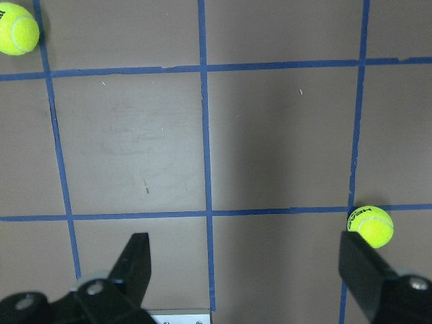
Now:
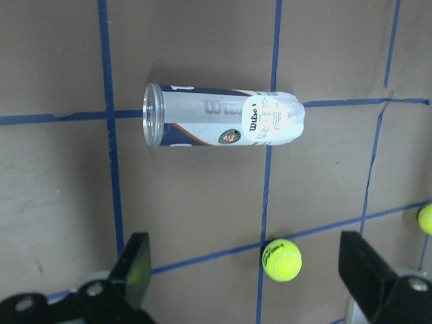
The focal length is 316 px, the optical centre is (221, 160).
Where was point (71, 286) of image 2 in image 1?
[168, 211]
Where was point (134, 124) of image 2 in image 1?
[223, 76]
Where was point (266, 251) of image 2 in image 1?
[352, 214]
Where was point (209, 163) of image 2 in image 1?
[291, 117]
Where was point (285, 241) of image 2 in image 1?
[375, 207]
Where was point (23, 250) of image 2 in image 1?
[136, 173]
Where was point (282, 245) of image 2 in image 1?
[370, 209]
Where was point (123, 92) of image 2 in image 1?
[214, 47]
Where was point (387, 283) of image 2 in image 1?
on the gripper
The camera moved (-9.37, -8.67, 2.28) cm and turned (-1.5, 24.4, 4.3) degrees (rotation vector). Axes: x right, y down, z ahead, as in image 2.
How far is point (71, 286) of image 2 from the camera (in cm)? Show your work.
In image 1: (168, 211)
Lens distortion: small
Corrected for the turn = (168, 211) rotated by (1.5, -24.4, -4.3) degrees = (14, 221)
Parallax in y = 221 - 286 = -65 px
Pixels from centre = 221 - 160 = 61 px
Depth = (focal length * move down - pixels from centre * move ahead) / parallax = (316 * (-8.67) - 61 * 2.28) / (-65) = (-2739.72 - 139.08) / (-65) = -2878.8 / (-65) = 44.3 cm
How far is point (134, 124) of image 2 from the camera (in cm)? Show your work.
In image 1: (223, 76)
Lens distortion: small
Corrected for the turn = (223, 76) rotated by (1.5, -24.4, -4.3) degrees = (72, 64)
Parallax in x = 72 - 134 = -62 px
Pixels from centre = 72 - 221 = -149 px
Depth = (focal length * move right - pixels from centre * move ahead) / parallax = (316 * (-9.37) - (-149) * 2.28) / (-62) = (-2960.92 - (-339.72)) / (-62) = -2621.2 / (-62) = 42.3 cm
